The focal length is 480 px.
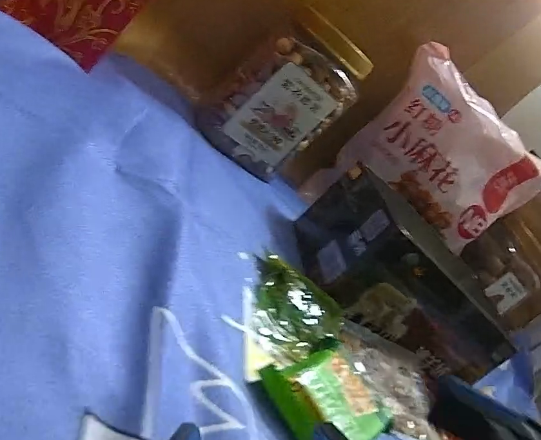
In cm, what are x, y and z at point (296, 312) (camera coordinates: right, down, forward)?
(1.7, 5.7, 29.5)

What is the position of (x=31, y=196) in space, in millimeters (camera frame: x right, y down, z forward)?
(-105, -15, 195)

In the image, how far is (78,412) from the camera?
0.463 feet

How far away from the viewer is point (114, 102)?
328 millimetres

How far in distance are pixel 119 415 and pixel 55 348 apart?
3.3 cm

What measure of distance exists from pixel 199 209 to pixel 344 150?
26.1cm

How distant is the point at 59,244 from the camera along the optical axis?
0.19 metres

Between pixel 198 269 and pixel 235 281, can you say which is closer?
pixel 198 269

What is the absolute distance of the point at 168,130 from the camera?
36.6cm

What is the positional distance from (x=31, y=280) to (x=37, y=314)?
1.5 centimetres

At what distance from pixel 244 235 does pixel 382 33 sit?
29.8cm

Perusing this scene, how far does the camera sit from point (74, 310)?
170 mm

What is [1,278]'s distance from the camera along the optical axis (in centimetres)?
15.4

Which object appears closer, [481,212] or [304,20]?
[304,20]

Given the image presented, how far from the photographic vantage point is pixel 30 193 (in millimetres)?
195

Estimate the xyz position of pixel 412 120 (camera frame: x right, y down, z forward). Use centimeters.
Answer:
(14.8, -10.9, 48.7)

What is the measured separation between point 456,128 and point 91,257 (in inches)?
16.28

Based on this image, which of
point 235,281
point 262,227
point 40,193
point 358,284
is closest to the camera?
point 40,193

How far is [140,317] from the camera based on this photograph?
7.56 inches

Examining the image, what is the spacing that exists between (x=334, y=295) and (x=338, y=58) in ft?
0.70

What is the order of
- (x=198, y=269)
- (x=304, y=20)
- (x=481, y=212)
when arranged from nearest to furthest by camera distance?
1. (x=198, y=269)
2. (x=304, y=20)
3. (x=481, y=212)

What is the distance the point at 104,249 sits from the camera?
20.6 cm

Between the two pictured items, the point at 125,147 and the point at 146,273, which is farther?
the point at 125,147
